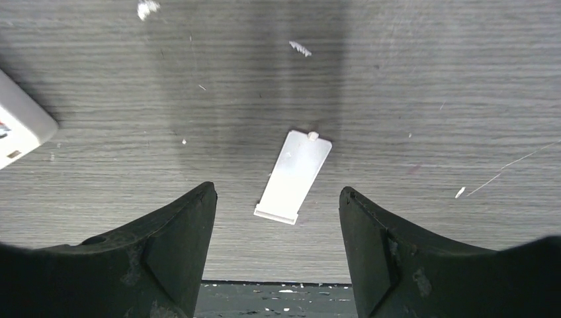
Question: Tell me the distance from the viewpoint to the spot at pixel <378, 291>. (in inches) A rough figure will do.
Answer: approximately 4 inches

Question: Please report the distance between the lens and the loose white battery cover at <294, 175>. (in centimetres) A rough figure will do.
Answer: approximately 16 centimetres

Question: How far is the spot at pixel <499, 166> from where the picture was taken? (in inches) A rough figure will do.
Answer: approximately 6 inches

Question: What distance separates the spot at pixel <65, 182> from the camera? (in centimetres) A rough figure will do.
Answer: approximately 17 centimetres

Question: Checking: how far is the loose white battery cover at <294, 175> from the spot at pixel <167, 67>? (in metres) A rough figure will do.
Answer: approximately 0.08 metres

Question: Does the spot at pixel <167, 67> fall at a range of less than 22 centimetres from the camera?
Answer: yes

